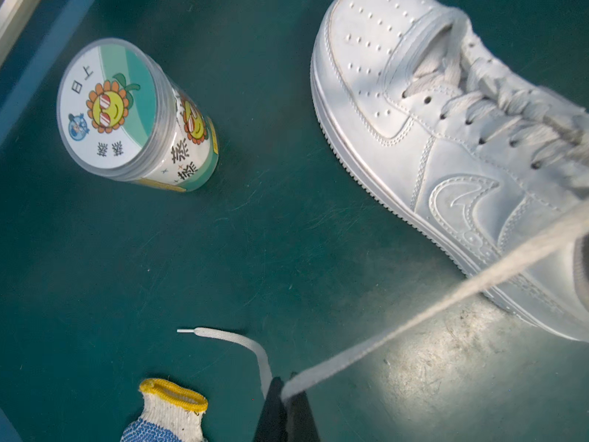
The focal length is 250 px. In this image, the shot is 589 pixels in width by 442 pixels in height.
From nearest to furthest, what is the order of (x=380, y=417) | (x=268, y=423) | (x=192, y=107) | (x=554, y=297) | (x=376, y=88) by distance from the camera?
(x=268, y=423), (x=554, y=297), (x=376, y=88), (x=192, y=107), (x=380, y=417)

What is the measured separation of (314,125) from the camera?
23.4 centimetres

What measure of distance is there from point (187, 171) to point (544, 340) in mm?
318

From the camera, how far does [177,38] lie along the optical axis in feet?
0.843

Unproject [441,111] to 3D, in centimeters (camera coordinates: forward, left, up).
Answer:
(15.4, -8.7, 6.0)

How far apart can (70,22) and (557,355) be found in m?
0.536

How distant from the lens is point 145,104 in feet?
0.530

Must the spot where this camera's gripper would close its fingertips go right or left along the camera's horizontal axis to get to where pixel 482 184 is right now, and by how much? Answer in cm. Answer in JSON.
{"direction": "right", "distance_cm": 10.8}

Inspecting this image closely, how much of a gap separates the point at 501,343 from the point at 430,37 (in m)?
0.223

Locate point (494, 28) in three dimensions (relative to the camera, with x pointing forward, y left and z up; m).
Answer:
(0.212, -0.157, 0.142)

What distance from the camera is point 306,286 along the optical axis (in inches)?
9.24

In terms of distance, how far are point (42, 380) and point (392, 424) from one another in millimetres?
418

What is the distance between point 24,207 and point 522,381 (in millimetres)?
543

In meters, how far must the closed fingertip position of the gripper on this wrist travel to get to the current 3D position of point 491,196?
0.140

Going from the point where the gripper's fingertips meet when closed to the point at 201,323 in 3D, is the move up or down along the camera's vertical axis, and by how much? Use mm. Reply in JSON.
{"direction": "down", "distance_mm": 45}

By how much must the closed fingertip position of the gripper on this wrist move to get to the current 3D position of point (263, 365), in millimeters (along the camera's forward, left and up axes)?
(152, 28, -80)

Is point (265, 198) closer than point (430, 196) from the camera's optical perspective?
No

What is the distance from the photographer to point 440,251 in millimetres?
213

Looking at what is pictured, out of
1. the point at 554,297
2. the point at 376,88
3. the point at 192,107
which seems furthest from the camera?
the point at 192,107

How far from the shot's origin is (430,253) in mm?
215

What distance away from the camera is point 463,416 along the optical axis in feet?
0.688

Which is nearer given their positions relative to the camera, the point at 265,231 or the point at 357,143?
the point at 357,143

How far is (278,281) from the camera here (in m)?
0.239

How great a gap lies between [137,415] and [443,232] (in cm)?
36.1

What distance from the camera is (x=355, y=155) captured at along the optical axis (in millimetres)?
197

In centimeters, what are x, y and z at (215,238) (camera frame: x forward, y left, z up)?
(25.0, 8.1, -1.7)

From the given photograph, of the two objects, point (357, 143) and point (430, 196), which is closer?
point (430, 196)
